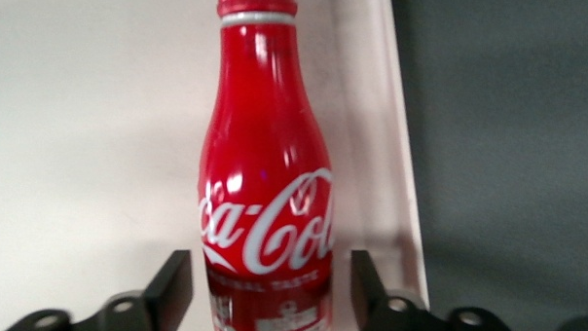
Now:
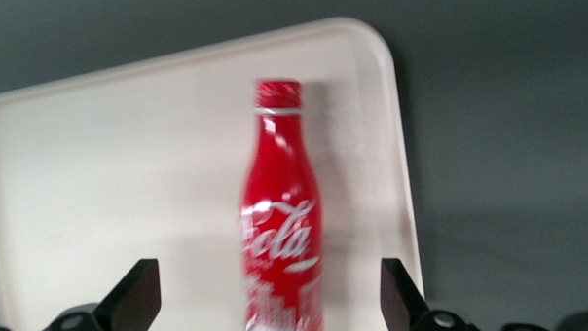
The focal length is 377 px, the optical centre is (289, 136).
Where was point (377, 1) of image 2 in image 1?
out of view
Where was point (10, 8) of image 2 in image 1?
out of view
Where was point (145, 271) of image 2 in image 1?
on the gripper
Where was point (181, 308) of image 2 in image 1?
hidden
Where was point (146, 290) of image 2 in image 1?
on the gripper
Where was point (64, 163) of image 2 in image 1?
out of view
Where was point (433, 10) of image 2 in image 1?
out of view
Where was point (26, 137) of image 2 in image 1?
out of view
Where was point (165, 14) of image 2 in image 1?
out of view
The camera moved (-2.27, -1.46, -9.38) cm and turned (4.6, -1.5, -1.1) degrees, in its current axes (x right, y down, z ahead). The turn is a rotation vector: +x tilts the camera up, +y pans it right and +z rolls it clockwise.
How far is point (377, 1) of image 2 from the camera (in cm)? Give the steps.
In image 1: out of view, so can't triangulate
Estimated depth ≈ 25.5 cm
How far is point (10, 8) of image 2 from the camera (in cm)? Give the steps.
In image 1: out of view, so can't triangulate
Estimated depth ≈ 34.5 cm
